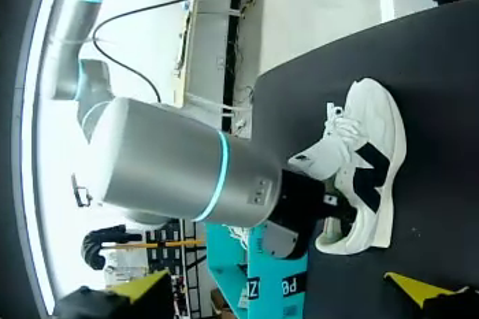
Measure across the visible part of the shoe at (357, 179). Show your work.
Real size ≈ 25.0 cm
Edges: (333, 105), (380, 247)
Size in the image = √((380 − 333)² + (247 − 105)²) = 150 px
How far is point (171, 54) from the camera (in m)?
3.07
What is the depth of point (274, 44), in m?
2.50
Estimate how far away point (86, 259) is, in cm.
226.3
